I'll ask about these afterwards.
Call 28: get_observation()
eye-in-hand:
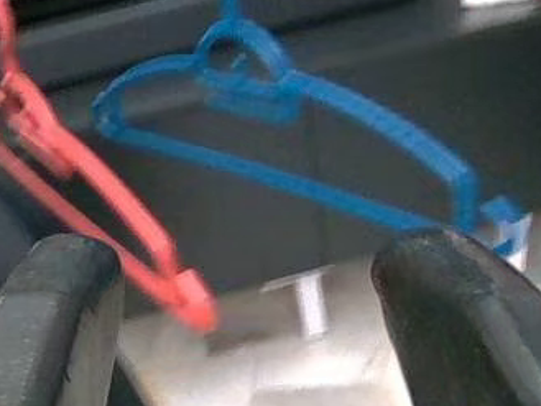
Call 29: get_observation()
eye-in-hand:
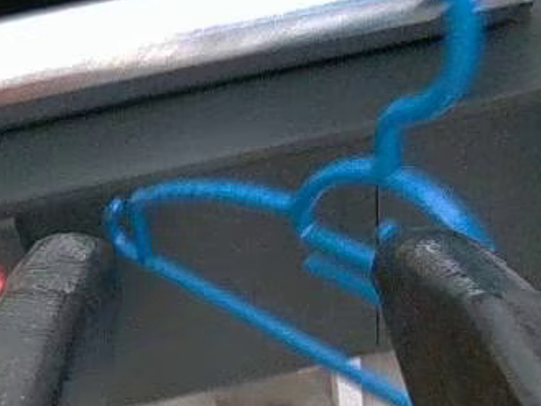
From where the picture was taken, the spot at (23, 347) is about 0.06 m away.
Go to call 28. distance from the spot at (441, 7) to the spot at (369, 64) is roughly 0.18 m
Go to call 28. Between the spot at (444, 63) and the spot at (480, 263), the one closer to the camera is the spot at (480, 263).
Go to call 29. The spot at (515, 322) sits 0.07 m from the camera.
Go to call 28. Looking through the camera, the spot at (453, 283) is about 0.08 m away.
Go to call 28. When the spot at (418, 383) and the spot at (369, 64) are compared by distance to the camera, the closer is the spot at (418, 383).
